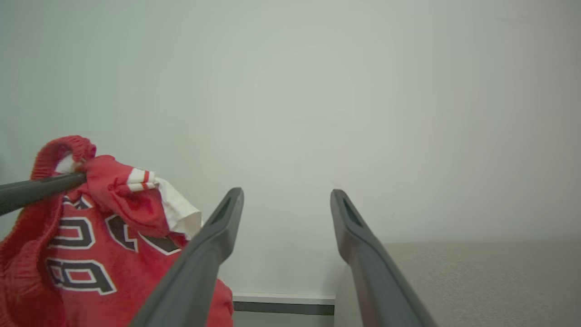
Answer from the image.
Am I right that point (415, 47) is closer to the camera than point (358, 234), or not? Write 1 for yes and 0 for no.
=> 0
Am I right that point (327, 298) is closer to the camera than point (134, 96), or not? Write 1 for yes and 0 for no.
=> 0
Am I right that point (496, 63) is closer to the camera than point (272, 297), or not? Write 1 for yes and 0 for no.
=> 1
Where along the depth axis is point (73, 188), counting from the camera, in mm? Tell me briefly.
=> The distance from the camera to point (73, 188) is 179 millimetres.
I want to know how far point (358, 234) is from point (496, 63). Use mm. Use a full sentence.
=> The direct distance between point (358, 234) and point (496, 63) works out to 672 millimetres.
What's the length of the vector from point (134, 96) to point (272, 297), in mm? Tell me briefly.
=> The distance of point (134, 96) from point (272, 297) is about 716 millimetres.
